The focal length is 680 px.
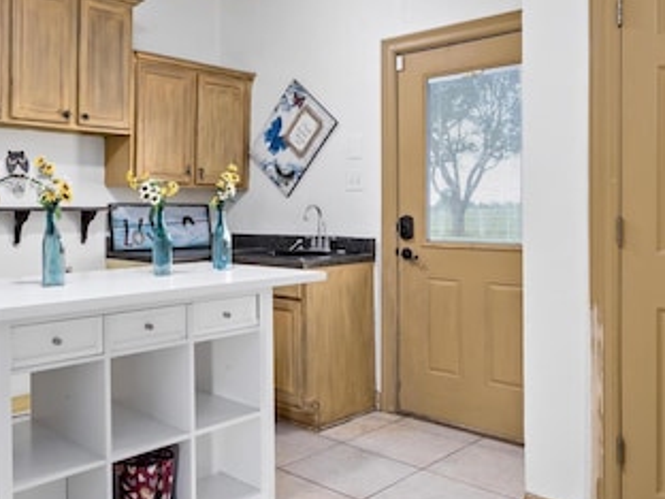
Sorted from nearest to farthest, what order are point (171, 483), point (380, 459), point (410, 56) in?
1. point (171, 483)
2. point (380, 459)
3. point (410, 56)

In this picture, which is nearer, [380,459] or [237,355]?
[237,355]

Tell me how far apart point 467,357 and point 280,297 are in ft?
3.40

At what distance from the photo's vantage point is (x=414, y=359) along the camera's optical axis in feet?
12.8

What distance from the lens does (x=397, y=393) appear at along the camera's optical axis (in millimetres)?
3957

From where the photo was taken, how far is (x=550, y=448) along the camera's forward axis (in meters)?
2.58

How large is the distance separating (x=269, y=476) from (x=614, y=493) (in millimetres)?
1203

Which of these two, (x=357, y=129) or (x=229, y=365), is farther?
(x=357, y=129)

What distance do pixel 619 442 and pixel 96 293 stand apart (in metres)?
1.81

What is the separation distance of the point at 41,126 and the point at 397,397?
2477 mm

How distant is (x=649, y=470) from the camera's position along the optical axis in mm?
2386

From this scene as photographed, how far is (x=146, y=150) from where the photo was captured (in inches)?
157

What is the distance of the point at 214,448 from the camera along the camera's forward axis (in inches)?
108

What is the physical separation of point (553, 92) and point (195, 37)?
2.91m

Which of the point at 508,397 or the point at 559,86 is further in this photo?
the point at 508,397

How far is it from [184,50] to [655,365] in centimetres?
350

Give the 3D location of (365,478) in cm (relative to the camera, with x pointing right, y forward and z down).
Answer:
(13, 300, 99)

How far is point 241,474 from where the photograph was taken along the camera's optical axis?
2.67m

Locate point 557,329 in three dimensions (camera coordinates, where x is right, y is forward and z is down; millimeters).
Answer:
(797, 2550, 285)

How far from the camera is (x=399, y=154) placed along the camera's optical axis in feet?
12.8

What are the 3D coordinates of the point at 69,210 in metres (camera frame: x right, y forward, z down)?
(-1.59, 3.93, -0.24)

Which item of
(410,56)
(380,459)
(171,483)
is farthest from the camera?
(410,56)

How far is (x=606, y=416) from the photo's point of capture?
8.03 feet
